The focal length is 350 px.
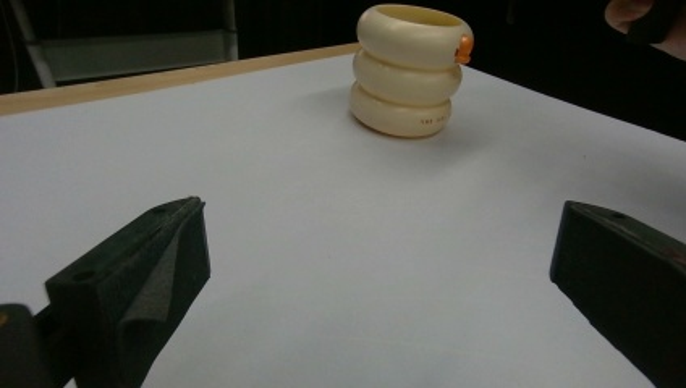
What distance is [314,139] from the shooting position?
316mm

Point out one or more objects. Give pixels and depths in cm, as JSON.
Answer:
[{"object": "holder", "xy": [408, 68], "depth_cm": 29.3}]

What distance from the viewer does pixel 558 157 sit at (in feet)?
1.132

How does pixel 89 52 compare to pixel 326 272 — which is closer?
pixel 326 272

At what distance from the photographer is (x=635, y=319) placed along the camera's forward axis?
0.070 m

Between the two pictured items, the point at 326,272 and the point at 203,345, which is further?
the point at 326,272

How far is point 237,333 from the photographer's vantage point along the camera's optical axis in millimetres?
164

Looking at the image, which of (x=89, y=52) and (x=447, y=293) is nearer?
(x=447, y=293)

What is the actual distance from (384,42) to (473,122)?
15.5 centimetres

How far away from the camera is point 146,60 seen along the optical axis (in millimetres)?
1499

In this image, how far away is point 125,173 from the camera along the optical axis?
0.810 ft

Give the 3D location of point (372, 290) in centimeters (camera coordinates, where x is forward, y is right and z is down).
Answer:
(19.4, 1.6, 5.3)

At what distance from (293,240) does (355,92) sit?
178 millimetres

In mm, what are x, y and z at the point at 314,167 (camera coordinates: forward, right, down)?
(282, -23, -22)

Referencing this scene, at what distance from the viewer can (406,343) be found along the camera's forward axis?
0.171 meters

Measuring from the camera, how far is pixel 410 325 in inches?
7.02

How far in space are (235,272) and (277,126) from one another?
0.171 metres

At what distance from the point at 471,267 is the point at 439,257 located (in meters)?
0.020
